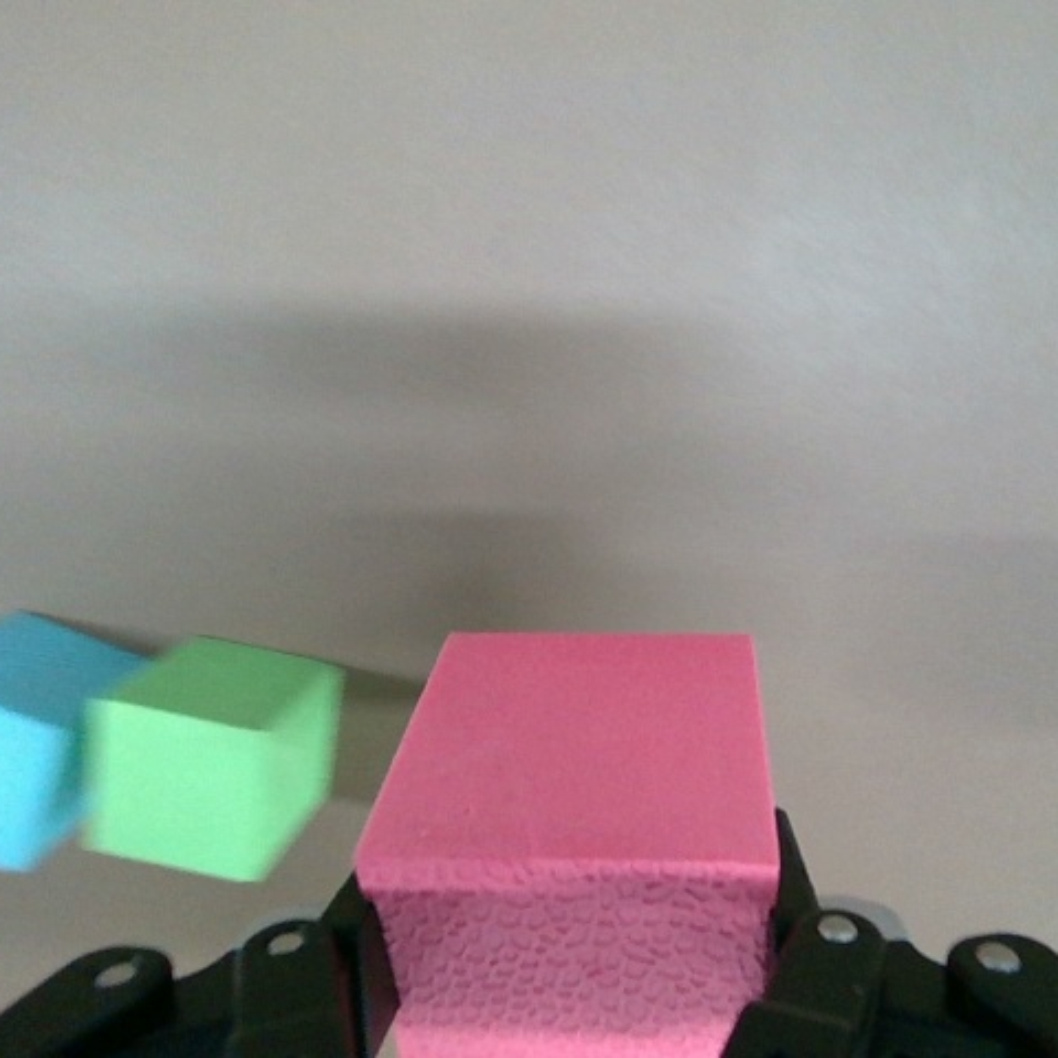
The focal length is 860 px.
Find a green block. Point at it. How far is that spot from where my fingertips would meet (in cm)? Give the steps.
Where the fingertips would meet: pixel (587, 843), depth ≈ 16.4 cm
Green block: pixel (210, 750), depth ≈ 28.8 cm
Forward = object depth − fingertip depth = 28.8 − 16.4 = 12.4 cm
Right of the fingertips ≈ -13.6 cm
Down from the fingertips ≈ 1.4 cm
Total distance = √(forward² + right² + down²) = √(12.4² + (-13.6)² + 1.4²) = 18.5 cm
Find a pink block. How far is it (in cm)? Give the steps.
Pixel: (567, 865)
Opposite edges: (360, 846), (776, 846)
Size in the image = 776 − 360 = 416 px
Physical size ≈ 5.8 cm
Distance = focal length × physical size ÷ size in the image = 860 × 5.8 ÷ 416 = 12.0 cm
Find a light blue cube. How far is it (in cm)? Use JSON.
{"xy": [14, 684], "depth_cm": 30.1}
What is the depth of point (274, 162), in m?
0.298
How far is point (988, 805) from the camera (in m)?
0.354
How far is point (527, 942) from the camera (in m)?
0.119
